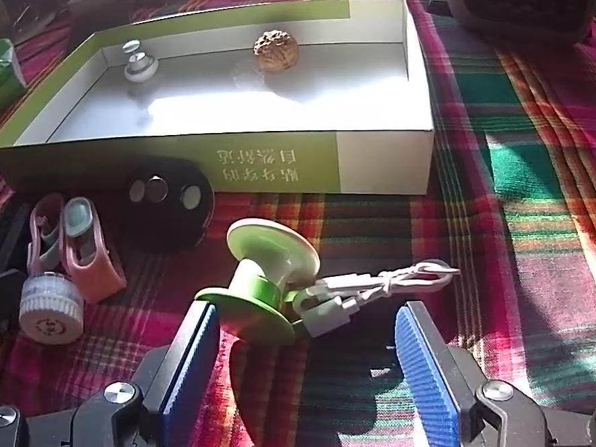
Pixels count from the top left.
Prompt: If the white cap @ (49, 312) were pushed to the left in the image, would it end up nearer the photo's centre?
Response: no

Prompt: In a nearest-first ordering of the white cap @ (49, 312) and the walnut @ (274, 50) by distance from the camera, would placing the walnut second be correct or wrong?
Response: correct

Prompt: Were the white cap @ (49, 312) swapped with the walnut, would the white cap @ (49, 312) move toward the left side of the frame?
Response: no

Prompt: Suppose a haze effect is added that grows stronger toward the top of the picture; which of the walnut or the white cap @ (49, 312) looks hazier?
Response: the walnut

Prompt: If the picture loses rows of pixels from its top, does the white cap @ (49, 312) outlast the walnut?
Response: yes

